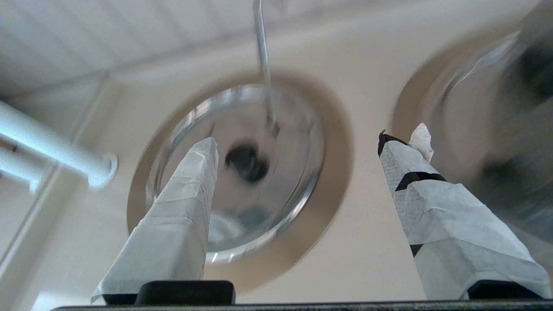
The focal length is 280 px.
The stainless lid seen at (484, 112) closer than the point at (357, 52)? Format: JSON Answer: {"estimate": true}
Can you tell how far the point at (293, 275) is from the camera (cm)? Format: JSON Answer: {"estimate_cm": 26.1}
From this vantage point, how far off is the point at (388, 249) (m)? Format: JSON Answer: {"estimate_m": 0.244}
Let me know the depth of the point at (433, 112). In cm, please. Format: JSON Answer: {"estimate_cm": 29.4}
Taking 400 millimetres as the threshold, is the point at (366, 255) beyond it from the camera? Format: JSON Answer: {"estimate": false}
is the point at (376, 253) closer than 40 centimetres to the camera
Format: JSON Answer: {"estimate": true}
